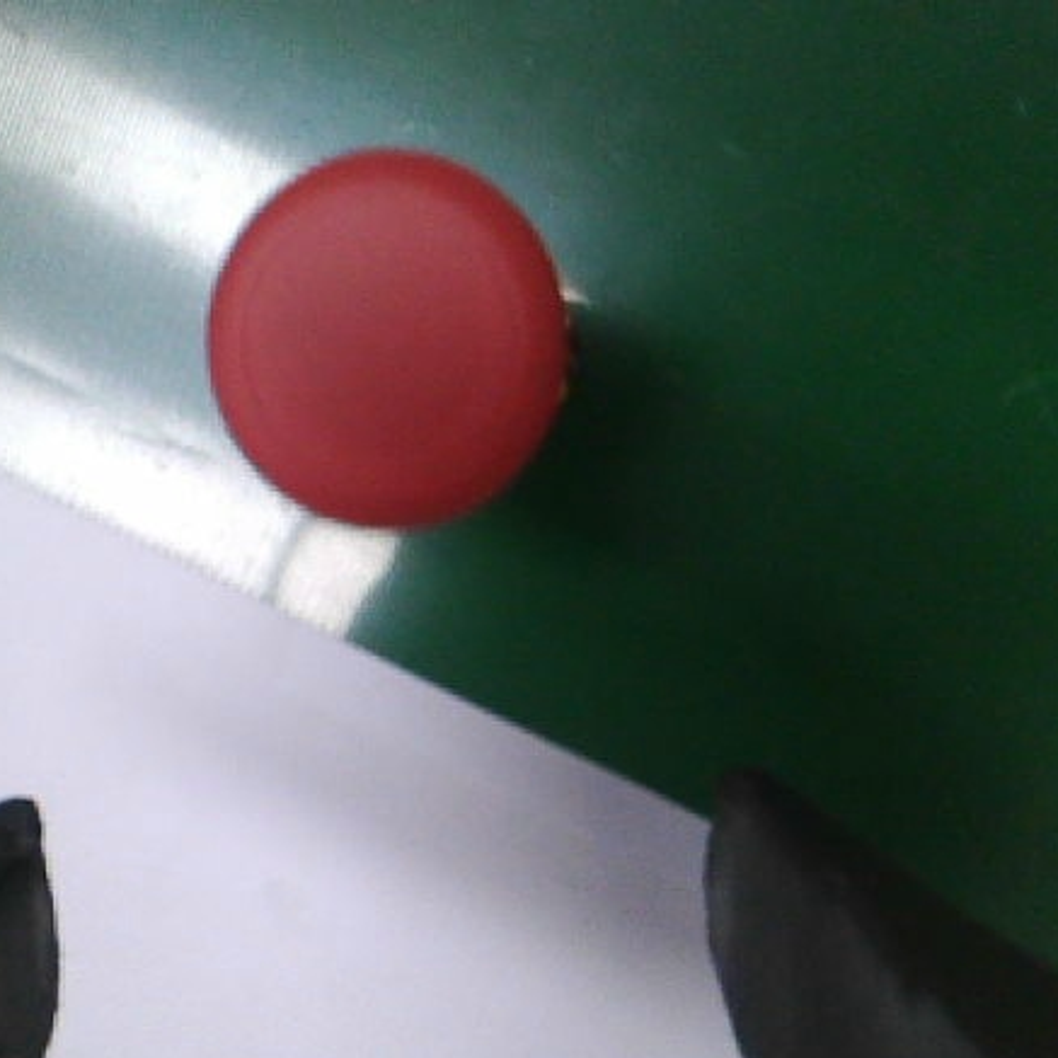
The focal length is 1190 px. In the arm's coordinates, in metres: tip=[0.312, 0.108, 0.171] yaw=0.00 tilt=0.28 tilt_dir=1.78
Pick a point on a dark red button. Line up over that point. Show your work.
Dark red button: pixel (388, 337)
Where the gripper would land: (422, 695)
Error right in the image ≈ 0.000 m
Error up in the image ≈ 0.052 m
Image right, in the arm's axes = (cos(yaw), sin(yaw)) = (cos(0.00), sin(0.00)) = (1.000, 0.000)
Image up, in the arm's axes = (-sin(yaw), cos(yaw)) = (0.000, 1.000)
Move = error right × image right + error up × image up = 0.000 × (1.000, 0.000) + 0.052 × (0.000, 1.000) = (0.000, 0.052) m
Goal = tip + move = (0.312, 0.108) + (0.000, 0.052) = (0.312, 0.160) m
Length of the move = √(0.000² + 0.052²) = 0.052 m
Lined up before moving (within 0.02 m)? 0.052 ≥ 0.02, so no
